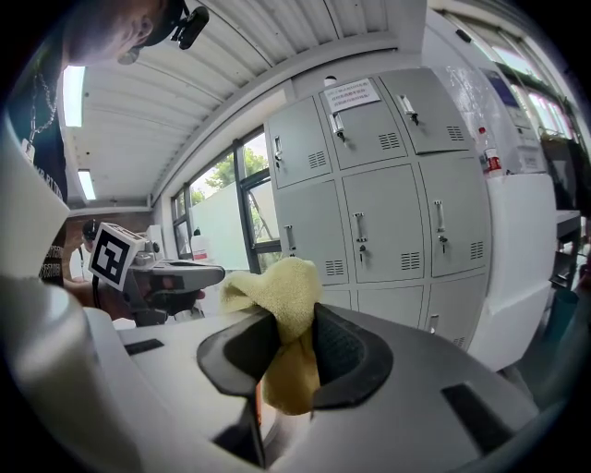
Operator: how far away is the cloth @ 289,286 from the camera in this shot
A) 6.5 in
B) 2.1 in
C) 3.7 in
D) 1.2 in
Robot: C) 3.7 in
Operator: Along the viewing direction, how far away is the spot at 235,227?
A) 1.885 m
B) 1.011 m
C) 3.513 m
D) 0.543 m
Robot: A) 1.885 m
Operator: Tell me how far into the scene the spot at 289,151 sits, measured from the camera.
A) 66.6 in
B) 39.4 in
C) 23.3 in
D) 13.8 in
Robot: C) 23.3 in
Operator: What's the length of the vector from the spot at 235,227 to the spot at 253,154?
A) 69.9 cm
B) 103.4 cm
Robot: B) 103.4 cm
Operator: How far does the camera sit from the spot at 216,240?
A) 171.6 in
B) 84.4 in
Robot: B) 84.4 in
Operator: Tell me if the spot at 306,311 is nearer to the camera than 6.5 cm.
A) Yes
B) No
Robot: B) No
